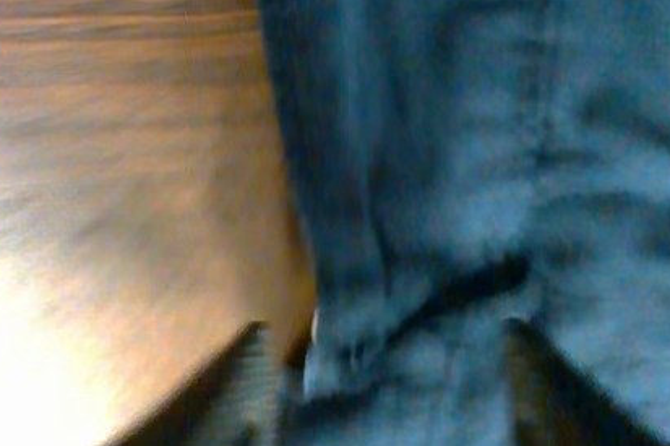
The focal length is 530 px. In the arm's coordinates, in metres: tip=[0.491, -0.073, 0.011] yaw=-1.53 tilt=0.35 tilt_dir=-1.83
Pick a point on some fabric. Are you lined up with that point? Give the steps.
Fabric: at (591, 47)
Going straight down, the gripper lands at: (368, 302)
Error right in the image ≈ 0.043 m
Error up in the image ≈ 0.046 m
Image right, in the arm's axes = (cos(yaw), sin(yaw)) = (cos(-1.53), sin(-1.53)) = (0.041, -0.999)
Image up, in the arm's axes = (-sin(yaw), cos(yaw)) = (0.999, 0.041)
Move = error right · image right + error up · image up = 0.043 · (0.041, -0.999) + 0.046 · (0.999, 0.041) = (0.048, -0.041) m
Goal = tip + move = (0.491, -0.073) + (0.048, -0.041) = (0.539, -0.114) m
Distance to move = √(0.048² + (-0.041)²) = 0.063 m
Lined up (within 0.02 m)? 0.063 ≥ 0.02, so no
